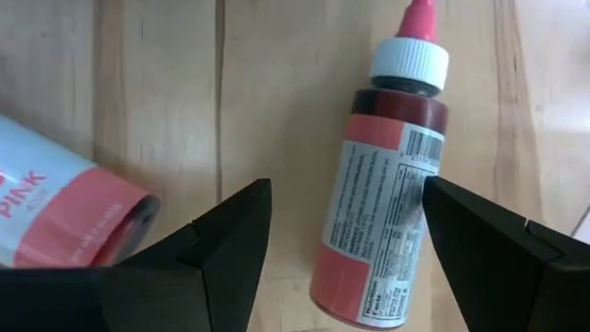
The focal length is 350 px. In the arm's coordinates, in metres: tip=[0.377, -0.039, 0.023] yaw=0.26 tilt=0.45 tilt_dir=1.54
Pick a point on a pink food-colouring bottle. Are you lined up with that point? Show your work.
Pink food-colouring bottle: pixel (383, 231)
Going straight down, the gripper lands at: (356, 197)
Gap right in the image ≈ 0.008 m
Gap up in the image ≈ -0.010 m
Image right, in the arm's axes = (cos(yaw), sin(yaw)) = (cos(0.26), sin(0.26)) = (0.966, 0.257)
Image up, in the arm's axes = (-sin(yaw), cos(yaw)) = (-0.257, 0.966)
Move = gap right × image right + gap up × image up = 0.008 × (0.966, 0.257) + (-0.010) × (-0.257, 0.966) = (0.010, -0.008) m
New position = tip + move = (0.377, -0.039) + (0.010, -0.008) = (0.387, -0.047) m
Length of the move = √(0.010² + (-0.008)²) = 0.013 m
Lined up (within 0.02 m)? 0.013 < 0.02, so yes
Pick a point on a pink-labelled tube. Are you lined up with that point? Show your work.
Pink-labelled tube: pixel (48, 214)
Going straight down, the gripper lands at: (356, 197)
Gap right in the image ≈ -0.085 m
Gap up in the image ≈ -0.003 m
Image right, in the arm's axes = (cos(yaw), sin(yaw)) = (cos(0.26), sin(0.26)) = (0.966, 0.257)
Image up, in the arm's axes = (-sin(yaw), cos(yaw)) = (-0.257, 0.966)
Move = gap right × image right + gap up × image up = -0.085 × (0.966, 0.257) + (-0.003) × (-0.257, 0.966) = (-0.081, -0.025) m
New position = tip + move = (0.377, -0.039) + (-0.081, -0.025) = (0.296, -0.064) m
Length of the move = √((-0.081)² + (-0.025)²) = 0.085 m
Lined up (within 0.02 m)? 0.085 ≥ 0.02, so no
